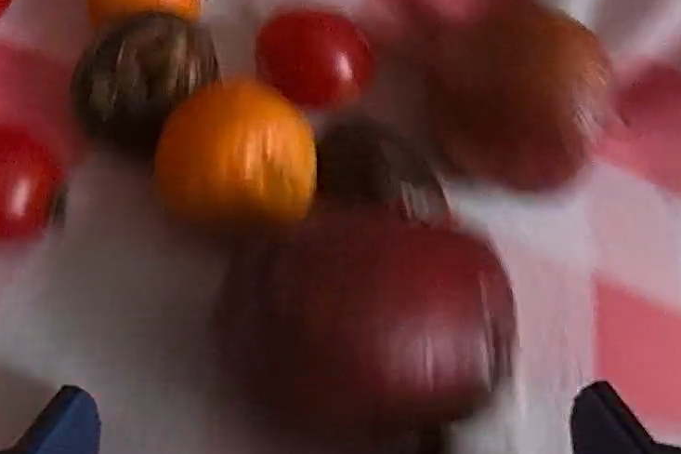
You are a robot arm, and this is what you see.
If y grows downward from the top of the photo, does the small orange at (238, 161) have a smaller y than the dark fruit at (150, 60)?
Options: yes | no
no
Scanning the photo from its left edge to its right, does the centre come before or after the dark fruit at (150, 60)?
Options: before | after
after
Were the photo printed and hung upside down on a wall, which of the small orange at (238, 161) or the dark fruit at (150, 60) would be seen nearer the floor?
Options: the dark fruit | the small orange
the dark fruit
